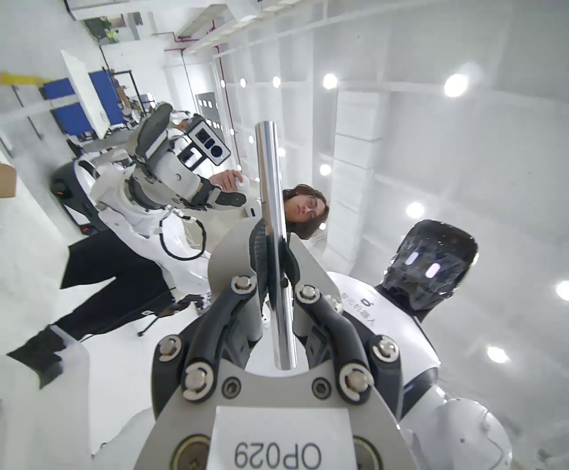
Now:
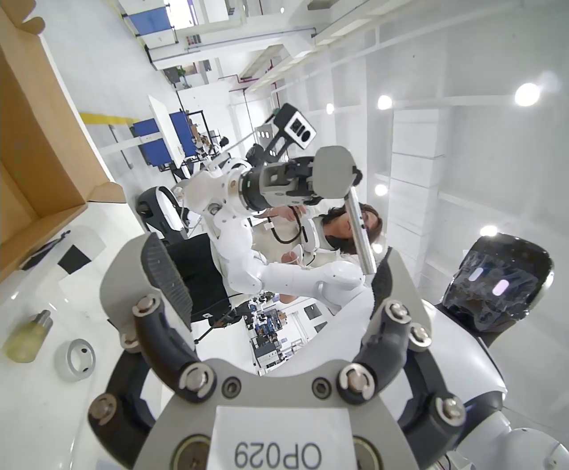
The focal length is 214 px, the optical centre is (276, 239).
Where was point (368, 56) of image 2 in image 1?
[316, 30]
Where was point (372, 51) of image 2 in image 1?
[320, 26]
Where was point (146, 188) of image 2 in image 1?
[62, 162]
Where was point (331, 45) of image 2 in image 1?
[278, 13]
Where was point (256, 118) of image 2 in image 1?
[197, 84]
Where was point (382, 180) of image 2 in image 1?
[326, 160]
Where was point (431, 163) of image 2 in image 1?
[369, 145]
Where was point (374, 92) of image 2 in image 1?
[320, 70]
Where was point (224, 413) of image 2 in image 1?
on the gripper
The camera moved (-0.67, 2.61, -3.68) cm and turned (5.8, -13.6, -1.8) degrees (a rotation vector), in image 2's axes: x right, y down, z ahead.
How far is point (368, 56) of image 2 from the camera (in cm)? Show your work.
In image 1: (316, 30)
Lens distortion: too large to triangulate
Depth by eye ~ 366.2 cm
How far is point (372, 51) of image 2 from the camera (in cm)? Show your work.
In image 1: (320, 26)
Lens distortion: too large to triangulate
Depth by eye ~ 355.5 cm
